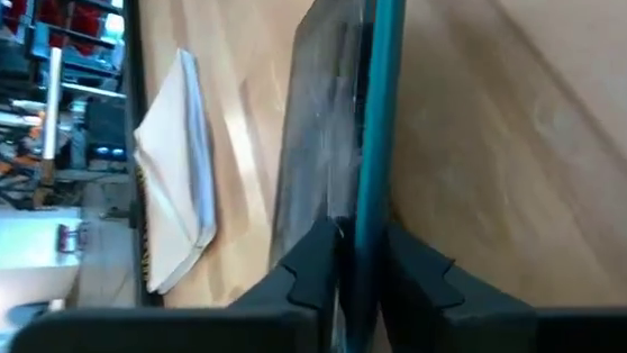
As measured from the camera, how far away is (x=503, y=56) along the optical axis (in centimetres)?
9.7

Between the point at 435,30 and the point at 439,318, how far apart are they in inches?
3.57

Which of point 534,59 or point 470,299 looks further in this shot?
point 534,59

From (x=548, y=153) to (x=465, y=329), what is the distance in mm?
59

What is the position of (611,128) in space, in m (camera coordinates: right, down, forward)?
(0.067, -0.011, 0.078)

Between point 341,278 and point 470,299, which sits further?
point 341,278

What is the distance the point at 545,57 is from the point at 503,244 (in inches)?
1.92

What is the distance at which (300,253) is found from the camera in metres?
0.08

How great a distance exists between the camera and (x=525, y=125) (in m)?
0.09

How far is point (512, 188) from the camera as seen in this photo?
0.09m

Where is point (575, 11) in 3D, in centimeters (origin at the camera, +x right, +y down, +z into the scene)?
(6.3, -4.0, 8.5)

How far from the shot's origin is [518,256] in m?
0.09

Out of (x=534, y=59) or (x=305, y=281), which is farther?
(x=534, y=59)

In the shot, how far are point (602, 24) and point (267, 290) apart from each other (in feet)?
0.31

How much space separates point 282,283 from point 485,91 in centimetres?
7.7

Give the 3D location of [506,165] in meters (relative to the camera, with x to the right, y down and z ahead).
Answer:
(0.051, -0.003, 0.095)

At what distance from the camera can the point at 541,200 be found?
0.290 feet

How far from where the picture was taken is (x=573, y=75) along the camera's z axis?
0.278 ft

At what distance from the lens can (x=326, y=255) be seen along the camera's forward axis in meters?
0.08

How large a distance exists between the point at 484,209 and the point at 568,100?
1.32 inches

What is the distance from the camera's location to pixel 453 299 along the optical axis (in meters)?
0.06
